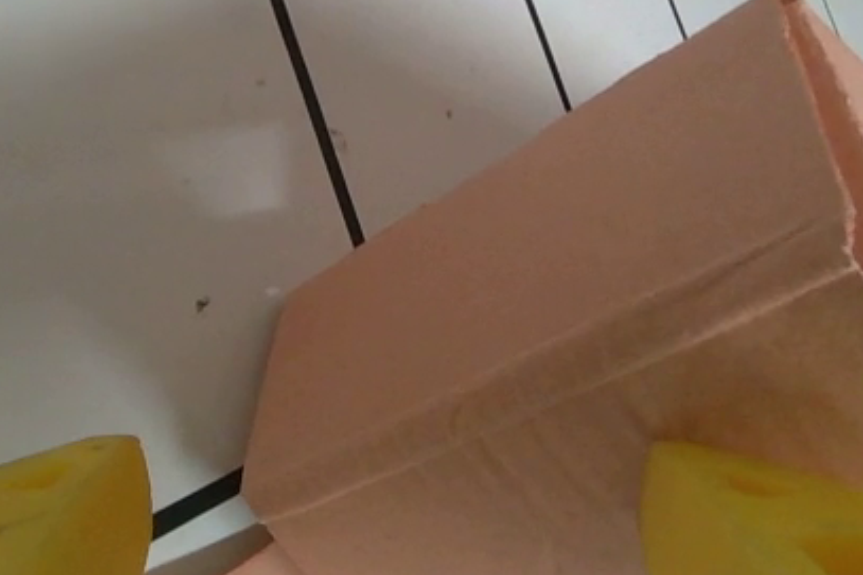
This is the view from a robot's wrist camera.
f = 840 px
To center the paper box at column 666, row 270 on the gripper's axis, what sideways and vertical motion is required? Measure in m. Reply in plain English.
The sideways and vertical offset from the gripper's axis to the paper box at column 666, row 270 is 0.028 m to the right and 0.024 m up.
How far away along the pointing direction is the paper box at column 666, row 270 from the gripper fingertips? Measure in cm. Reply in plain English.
For the fingertips to be even with the paper box at column 666, row 270, the arm must advance 0.6 cm.
